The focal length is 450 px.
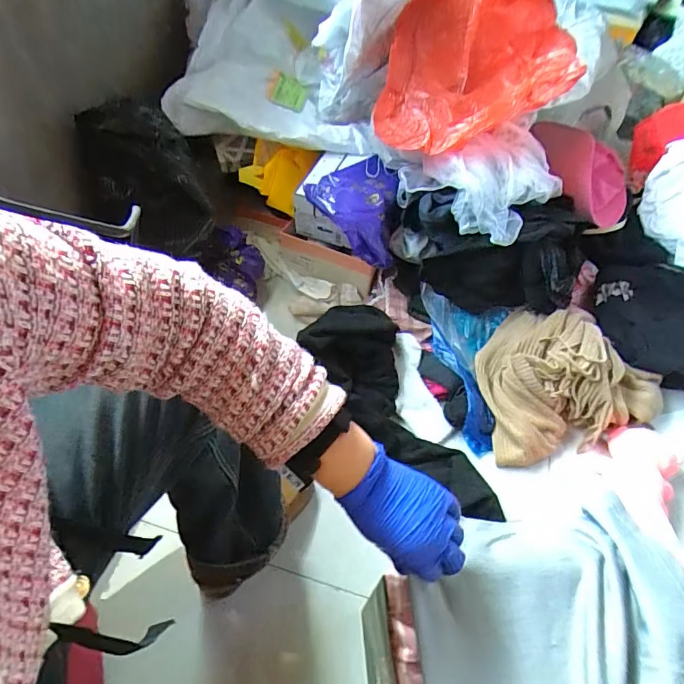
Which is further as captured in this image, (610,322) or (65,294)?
(610,322)

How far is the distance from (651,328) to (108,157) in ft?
3.984

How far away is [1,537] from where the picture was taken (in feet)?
0.783

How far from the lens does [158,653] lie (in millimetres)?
701

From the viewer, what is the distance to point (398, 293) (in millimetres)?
1092

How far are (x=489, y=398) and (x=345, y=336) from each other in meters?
0.336

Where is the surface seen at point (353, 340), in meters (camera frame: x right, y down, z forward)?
(0.024, -0.003, 0.927)

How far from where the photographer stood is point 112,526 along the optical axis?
45.7 centimetres

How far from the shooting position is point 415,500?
1.338 feet

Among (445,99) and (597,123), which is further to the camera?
(597,123)

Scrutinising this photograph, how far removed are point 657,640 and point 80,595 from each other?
52.8 centimetres

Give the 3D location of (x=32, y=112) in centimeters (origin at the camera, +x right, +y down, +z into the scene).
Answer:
(-63.1, -46.7, 91.2)

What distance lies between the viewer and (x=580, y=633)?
0.435 meters

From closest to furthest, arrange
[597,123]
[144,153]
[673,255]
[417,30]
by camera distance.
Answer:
[417,30], [144,153], [673,255], [597,123]

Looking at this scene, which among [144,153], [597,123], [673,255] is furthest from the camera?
[597,123]

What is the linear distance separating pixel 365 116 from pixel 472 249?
478 millimetres

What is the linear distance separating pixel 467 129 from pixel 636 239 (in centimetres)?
62.3

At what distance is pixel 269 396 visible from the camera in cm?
36.0

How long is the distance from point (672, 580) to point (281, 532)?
50.4 centimetres

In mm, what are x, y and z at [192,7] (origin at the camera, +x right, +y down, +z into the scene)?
(-412, -920, 1231)

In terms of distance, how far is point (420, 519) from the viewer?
0.402 metres

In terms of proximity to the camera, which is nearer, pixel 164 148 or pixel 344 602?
pixel 344 602

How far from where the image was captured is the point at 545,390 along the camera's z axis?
888mm
